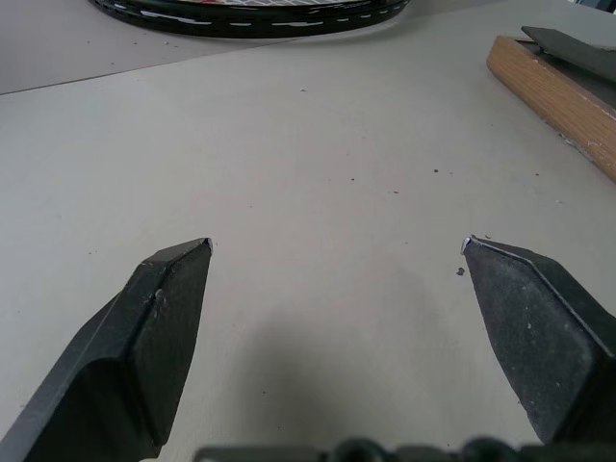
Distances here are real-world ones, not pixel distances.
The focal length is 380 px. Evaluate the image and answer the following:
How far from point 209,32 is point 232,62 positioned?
0.042 m

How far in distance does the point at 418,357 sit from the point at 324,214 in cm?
6.3

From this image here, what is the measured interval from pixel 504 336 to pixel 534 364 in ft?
0.036

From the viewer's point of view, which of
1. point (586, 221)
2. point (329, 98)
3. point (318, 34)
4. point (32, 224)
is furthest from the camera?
point (318, 34)

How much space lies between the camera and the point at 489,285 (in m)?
0.091

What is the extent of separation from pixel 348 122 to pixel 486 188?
7.4cm

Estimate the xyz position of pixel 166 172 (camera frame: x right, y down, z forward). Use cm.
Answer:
(-5.8, -2.5, 15.6)

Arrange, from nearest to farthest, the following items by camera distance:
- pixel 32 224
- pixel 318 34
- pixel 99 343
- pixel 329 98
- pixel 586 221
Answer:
pixel 99 343
pixel 32 224
pixel 586 221
pixel 329 98
pixel 318 34

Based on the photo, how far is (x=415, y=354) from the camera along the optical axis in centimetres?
11.1

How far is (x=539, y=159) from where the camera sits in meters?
0.196

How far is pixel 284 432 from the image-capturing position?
0.312ft

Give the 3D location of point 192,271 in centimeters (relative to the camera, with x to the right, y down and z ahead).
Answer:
(-2.7, 0.9, 8.7)

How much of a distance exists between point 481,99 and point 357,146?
0.108 m

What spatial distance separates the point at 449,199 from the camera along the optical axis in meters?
0.163

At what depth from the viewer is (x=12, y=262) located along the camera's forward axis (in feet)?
0.395

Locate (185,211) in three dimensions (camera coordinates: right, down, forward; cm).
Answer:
(-4.6, -0.8, 14.3)

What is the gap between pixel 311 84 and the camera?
0.722ft

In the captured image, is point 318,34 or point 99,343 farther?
point 318,34

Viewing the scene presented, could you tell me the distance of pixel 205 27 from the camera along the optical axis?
0.820 ft

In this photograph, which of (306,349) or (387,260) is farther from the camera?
(387,260)

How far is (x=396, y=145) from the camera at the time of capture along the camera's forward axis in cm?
18.7

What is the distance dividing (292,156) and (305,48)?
4.79 inches
